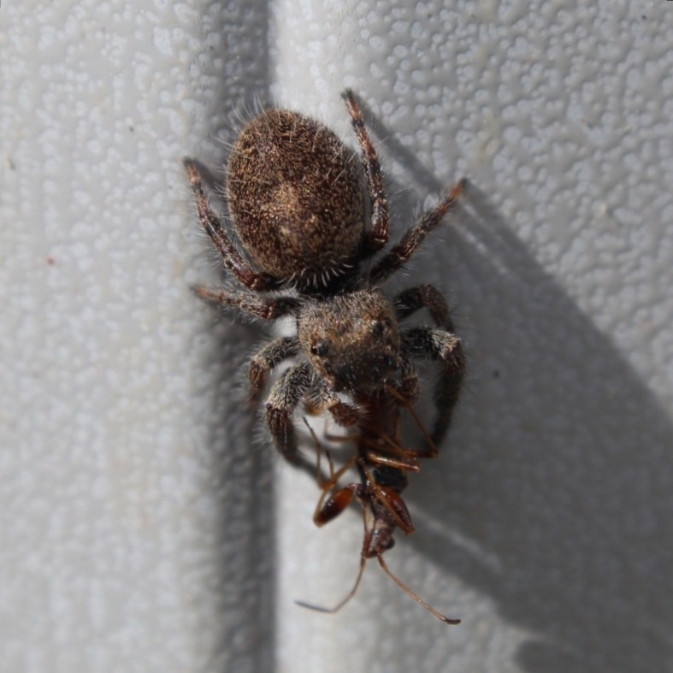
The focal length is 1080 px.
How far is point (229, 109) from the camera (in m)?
0.035
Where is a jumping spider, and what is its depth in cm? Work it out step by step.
Location: (326, 274)
Edge pixels: (264, 113), (433, 441)
Apparent span = √((433 − 264)² + (441 − 113)²) = 369 px
Actual span ≈ 1.2 cm
Depth = focal length × actual span / apparent span = 1080 × 1.2 / 369 = 3.5 cm
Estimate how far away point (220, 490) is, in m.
0.037
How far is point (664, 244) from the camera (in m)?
0.037
